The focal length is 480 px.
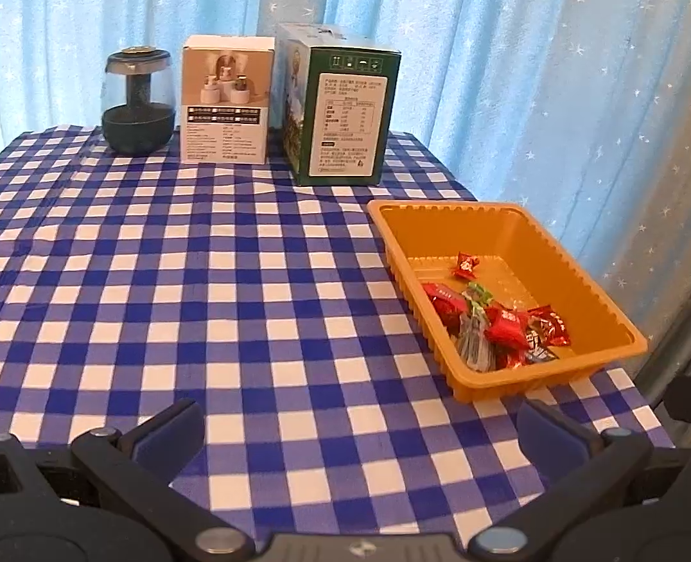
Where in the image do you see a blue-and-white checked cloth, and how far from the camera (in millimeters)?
(150, 297), 451 millimeters

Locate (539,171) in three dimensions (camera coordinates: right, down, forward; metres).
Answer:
(0.433, -0.246, 0.994)

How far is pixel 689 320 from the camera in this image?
44.48 inches

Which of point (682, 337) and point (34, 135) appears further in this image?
point (682, 337)

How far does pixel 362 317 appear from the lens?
0.475 metres

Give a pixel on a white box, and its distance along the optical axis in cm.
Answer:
[227,98], 65.2 cm

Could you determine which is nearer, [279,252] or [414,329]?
[414,329]

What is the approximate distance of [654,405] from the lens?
124.6cm

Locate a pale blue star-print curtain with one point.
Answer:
(439, 8)

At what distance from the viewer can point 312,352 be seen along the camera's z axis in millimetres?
427

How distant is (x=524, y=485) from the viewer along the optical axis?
1.096 ft

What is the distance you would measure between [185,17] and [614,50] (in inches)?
34.89

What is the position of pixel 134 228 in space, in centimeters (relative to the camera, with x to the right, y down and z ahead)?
(-25.3, -6.4, 53.6)

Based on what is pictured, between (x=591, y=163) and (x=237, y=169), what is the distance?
772 millimetres

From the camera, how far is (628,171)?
1011 mm

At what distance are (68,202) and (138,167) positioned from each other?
138 millimetres

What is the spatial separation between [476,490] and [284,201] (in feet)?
1.438

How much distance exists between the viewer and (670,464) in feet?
0.240

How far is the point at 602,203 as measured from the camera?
3.465 ft

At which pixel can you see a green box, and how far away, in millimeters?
[343, 105], 616 millimeters

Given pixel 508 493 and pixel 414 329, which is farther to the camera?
pixel 414 329

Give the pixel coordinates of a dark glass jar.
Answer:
[139,101]
